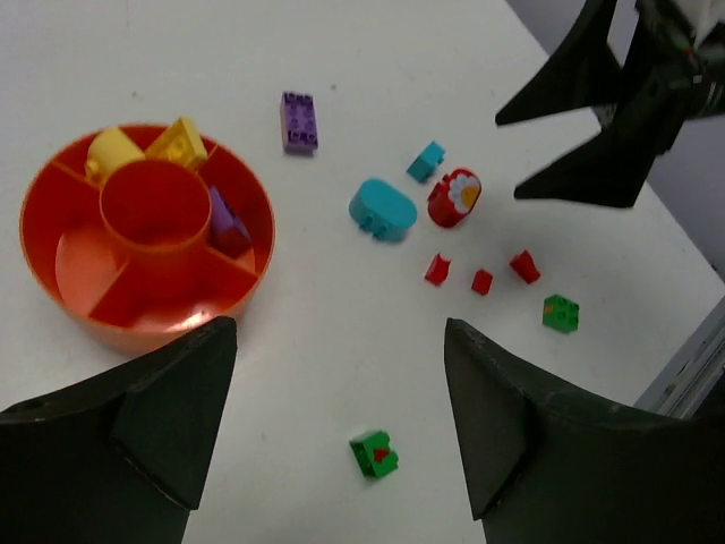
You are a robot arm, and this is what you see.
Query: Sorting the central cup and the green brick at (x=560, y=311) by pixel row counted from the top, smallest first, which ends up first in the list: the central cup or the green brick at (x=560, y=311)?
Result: the central cup
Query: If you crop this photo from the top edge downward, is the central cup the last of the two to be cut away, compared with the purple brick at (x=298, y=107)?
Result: yes
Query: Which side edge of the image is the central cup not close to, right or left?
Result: right
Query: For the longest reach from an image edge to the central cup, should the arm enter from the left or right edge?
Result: right
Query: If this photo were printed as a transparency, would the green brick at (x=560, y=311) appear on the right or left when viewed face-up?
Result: right
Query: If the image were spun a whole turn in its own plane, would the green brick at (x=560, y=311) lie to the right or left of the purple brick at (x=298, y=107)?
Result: right
